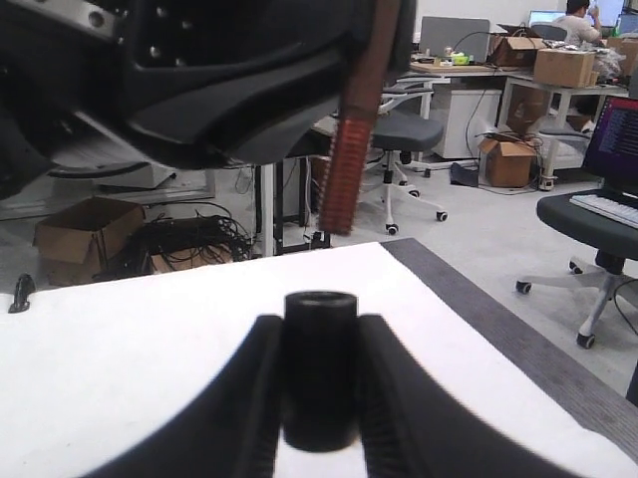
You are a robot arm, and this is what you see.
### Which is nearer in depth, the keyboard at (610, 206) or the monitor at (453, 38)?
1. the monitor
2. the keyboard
2. the keyboard

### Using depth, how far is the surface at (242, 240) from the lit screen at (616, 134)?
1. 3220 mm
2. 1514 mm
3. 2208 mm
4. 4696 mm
2. 1514 mm

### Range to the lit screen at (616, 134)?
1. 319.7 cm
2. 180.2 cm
2. 180.2 cm

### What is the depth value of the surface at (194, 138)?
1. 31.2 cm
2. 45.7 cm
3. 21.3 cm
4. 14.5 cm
4. 14.5 cm

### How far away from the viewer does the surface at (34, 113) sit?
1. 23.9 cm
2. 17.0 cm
2. 17.0 cm

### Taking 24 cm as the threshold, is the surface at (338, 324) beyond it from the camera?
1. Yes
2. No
2. No

